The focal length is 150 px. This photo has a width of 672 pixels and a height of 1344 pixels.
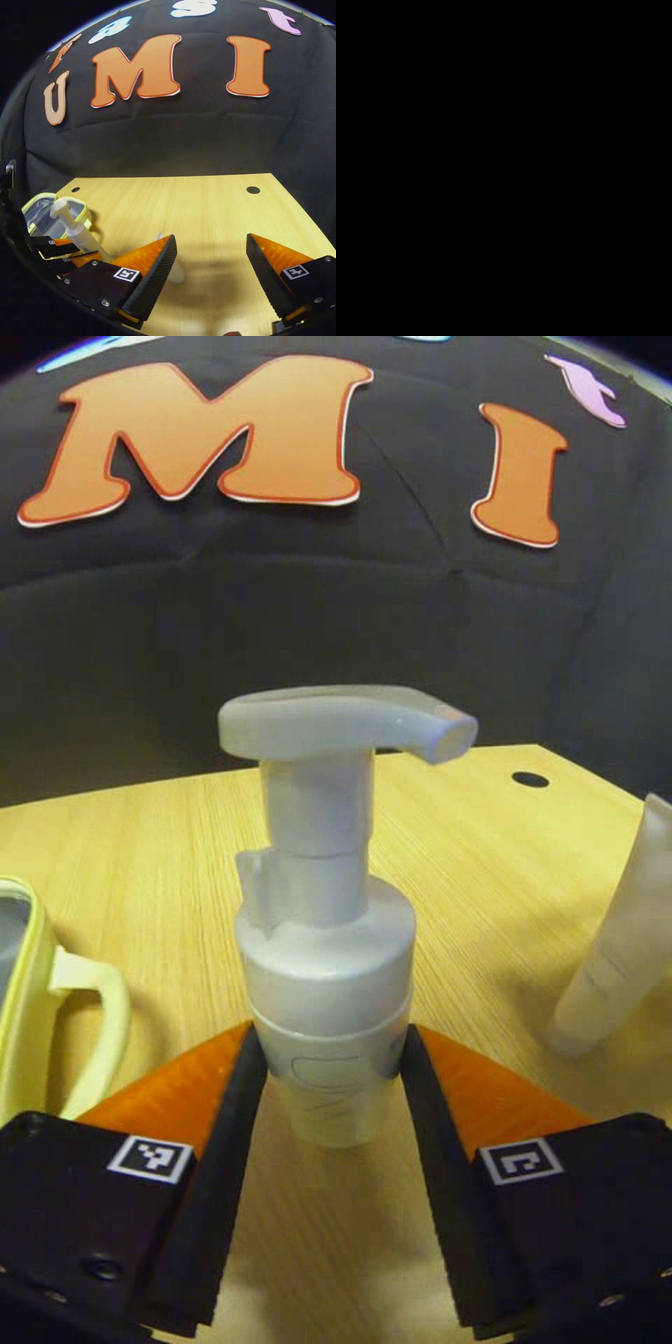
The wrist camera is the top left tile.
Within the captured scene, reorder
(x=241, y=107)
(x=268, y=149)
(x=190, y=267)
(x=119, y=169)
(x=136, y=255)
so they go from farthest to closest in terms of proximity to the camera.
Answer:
(x=119, y=169) → (x=268, y=149) → (x=241, y=107) → (x=190, y=267) → (x=136, y=255)

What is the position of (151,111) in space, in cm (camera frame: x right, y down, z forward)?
(-7.4, -23.5, 52.3)

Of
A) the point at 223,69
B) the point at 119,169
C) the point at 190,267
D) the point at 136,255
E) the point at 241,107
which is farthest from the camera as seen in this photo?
the point at 119,169

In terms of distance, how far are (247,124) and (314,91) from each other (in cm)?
37.9

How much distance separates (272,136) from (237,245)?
491mm

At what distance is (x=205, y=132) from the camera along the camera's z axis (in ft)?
1.758

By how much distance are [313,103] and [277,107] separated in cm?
19.4

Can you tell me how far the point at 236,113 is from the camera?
47.0 cm

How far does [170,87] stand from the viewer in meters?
0.457

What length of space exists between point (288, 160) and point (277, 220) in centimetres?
38.8

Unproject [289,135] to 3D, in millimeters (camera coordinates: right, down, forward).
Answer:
(496, -164, 463)

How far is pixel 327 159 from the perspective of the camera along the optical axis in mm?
357

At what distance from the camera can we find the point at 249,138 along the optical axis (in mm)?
513

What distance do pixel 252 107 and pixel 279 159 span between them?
303 millimetres

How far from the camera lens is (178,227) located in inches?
15.01

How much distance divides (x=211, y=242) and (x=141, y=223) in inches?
8.57

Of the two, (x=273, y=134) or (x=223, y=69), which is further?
(x=273, y=134)

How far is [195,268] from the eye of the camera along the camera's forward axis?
0.810 ft

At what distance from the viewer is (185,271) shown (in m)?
0.244

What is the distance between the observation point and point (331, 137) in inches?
12.36

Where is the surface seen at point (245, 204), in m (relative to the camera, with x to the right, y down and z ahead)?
(0.242, 0.133, 0.415)

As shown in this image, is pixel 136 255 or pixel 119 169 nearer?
pixel 136 255
